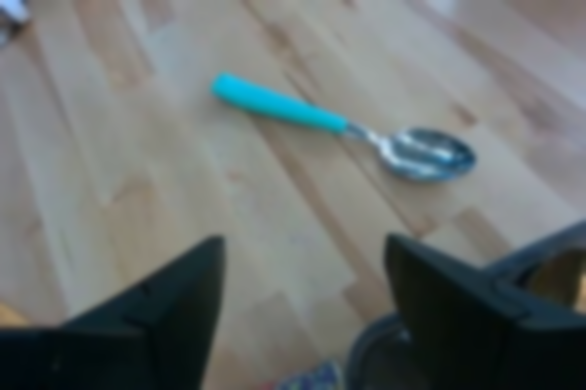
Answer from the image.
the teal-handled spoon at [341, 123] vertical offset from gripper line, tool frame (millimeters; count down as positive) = -14
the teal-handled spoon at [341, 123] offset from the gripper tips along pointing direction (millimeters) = 152
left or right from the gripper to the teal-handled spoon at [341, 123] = right
